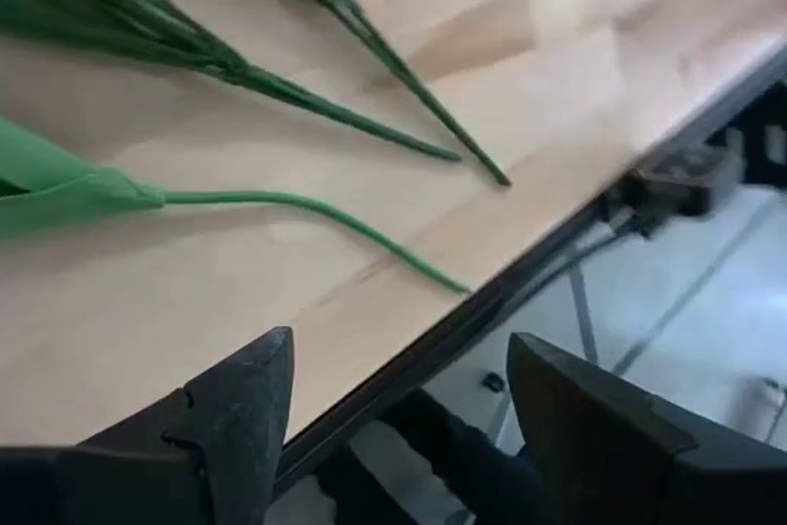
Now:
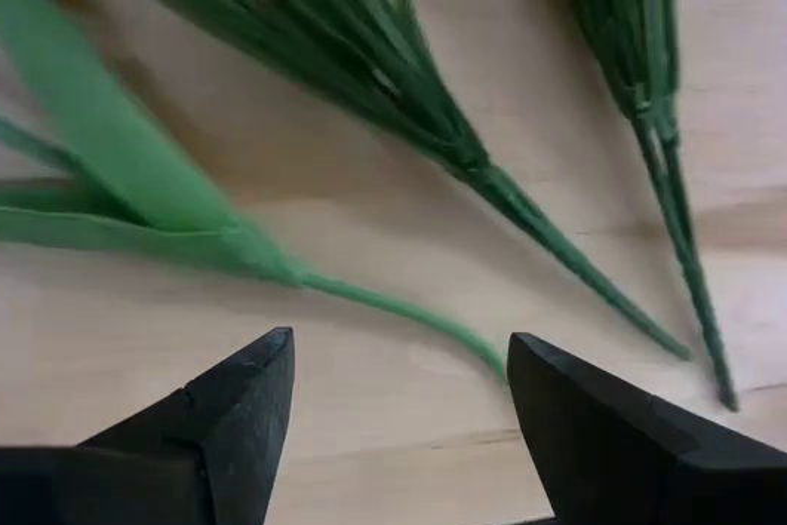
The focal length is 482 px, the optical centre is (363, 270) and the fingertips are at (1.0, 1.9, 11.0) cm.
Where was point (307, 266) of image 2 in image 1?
[162, 186]
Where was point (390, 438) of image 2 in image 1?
[292, 306]
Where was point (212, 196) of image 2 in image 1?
[66, 153]
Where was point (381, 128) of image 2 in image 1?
[156, 63]
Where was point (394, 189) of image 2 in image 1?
[194, 109]
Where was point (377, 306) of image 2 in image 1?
[230, 202]
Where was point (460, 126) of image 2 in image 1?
[214, 43]
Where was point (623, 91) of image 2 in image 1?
out of view
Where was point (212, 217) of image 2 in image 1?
[73, 169]
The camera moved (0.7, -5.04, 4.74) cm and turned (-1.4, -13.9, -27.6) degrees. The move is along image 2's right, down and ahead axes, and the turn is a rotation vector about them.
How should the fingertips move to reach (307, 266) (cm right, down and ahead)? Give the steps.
Same point in image 1: (162, 186)
Lens distortion: small
Without the rotation = (162, 186) rotated by (1.4, 13.9, 27.6) degrees = (344, 126)
Shift in y = 126 - 266 = -140 px
Pixels from centre = 126 - 270 = -144 px
Depth = (focal length * move down - pixels from centre * move ahead) / shift = (482 * (-5.04) - (-144) * 4.74) / (-140) = (-2429.28 - (-682.56)) / (-140) = -1746.72 / (-140) = 12.5 cm
Right of the camera = (x - centre x) * depth / focal length = (307 - 363) * 12.5 / 482 = -1.5 cm
Down from the camera = (y - centre y) * depth / focal length = (266 - 270) * 12.5 / 482 = -0.1 cm
Offset = (right, down, depth) - fingertips = (-1.5, -0.1, 12.5) - (1.0, 1.9, 11.0) = (-2.5, -2.0, 1.5) cm
Between the fingers? no
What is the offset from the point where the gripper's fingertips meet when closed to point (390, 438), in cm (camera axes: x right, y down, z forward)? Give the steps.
Same point in image 1: (292, 306)
Lens distortion: small
Without the rotation = (292, 306) rotated by (1.4, 13.9, 27.6) degrees = (399, 285)
Shift in y = 285 - 438 = -153 px
Pixels from centre = 285 - 270 = 15 px
Depth = (focal length * move down - pixels from centre * move ahead) / shift = (482 * (-5.04) - 15 * 4.74) / (-153) = (-2429.28 - 71.1) / (-153) = -2500.38 / (-153) = 16.3 cm
Right of the camera = (x - centre x) * depth / focal length = (390 - 363) * 16.3 / 482 = 0.9 cm
Down from the camera = (y - centre y) * depth / focal length = (438 - 270) * 16.3 / 482 = 5.7 cm
Offset = (right, down, depth) - fingertips = (0.9, 5.7, 16.3) - (1.0, 1.9, 11.0) = (-0.1, 3.8, 5.3) cm
Between the fingers? no
